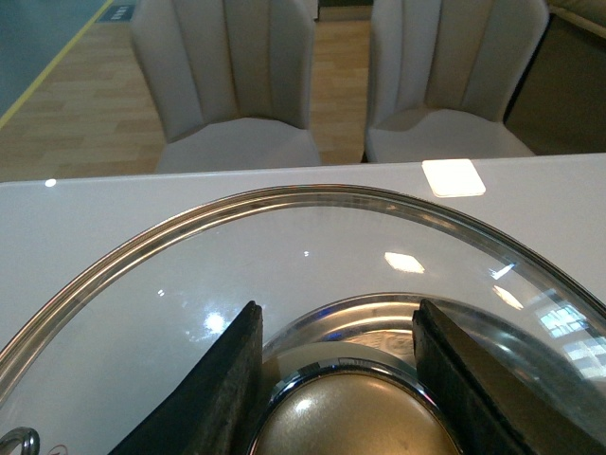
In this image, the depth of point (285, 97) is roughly 44.9 in.
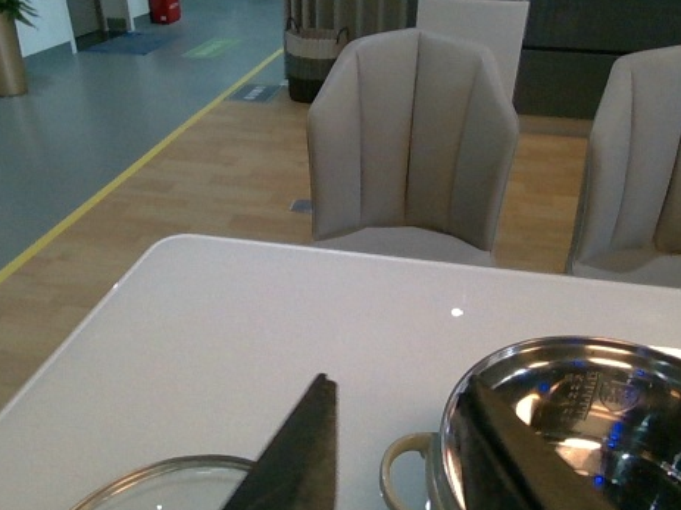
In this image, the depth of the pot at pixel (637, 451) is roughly 16.6 in.
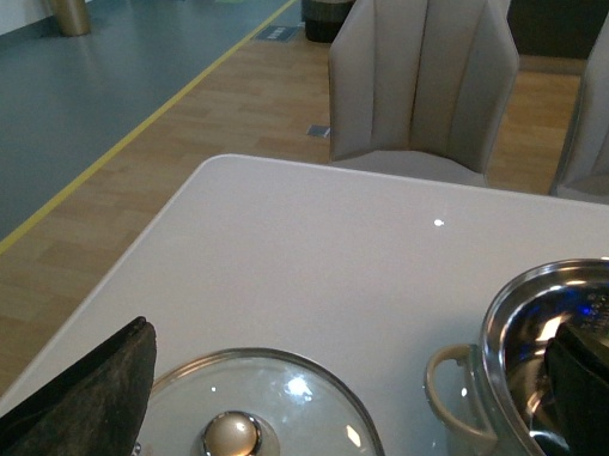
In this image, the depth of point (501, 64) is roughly 46.3 in.
